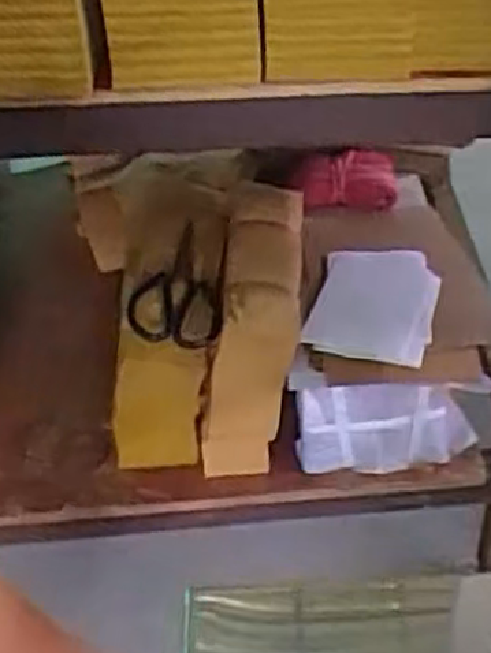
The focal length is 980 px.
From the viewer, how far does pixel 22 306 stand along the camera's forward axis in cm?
135.2

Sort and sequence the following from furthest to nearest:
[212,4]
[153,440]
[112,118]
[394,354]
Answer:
[153,440]
[394,354]
[112,118]
[212,4]

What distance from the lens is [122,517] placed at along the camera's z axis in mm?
1104

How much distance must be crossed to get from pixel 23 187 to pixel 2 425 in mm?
400

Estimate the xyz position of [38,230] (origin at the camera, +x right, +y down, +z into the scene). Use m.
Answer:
(-0.289, -0.137, 1.396)

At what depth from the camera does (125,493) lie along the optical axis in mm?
1095

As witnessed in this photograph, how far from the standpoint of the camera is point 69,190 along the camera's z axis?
55.58 inches

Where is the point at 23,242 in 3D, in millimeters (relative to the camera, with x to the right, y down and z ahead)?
(-313, -121, 1413)

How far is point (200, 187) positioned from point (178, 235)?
65 millimetres

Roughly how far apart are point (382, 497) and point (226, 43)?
23.53 inches

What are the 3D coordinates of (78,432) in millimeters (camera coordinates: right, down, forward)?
(-191, 120, 1170)

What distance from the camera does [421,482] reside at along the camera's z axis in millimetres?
1109

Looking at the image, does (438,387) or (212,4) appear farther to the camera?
(438,387)

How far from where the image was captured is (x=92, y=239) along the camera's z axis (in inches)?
51.37

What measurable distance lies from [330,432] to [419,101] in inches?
16.77

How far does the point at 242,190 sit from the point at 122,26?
1.463 feet

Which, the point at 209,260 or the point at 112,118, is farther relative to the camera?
the point at 209,260

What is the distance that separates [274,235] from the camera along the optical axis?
1.089 metres

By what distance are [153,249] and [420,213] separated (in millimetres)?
320

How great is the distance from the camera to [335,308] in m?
1.011

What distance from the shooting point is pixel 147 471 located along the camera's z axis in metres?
1.103

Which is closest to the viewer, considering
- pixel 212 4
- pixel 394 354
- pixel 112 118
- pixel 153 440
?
pixel 212 4

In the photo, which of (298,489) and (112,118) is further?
(298,489)
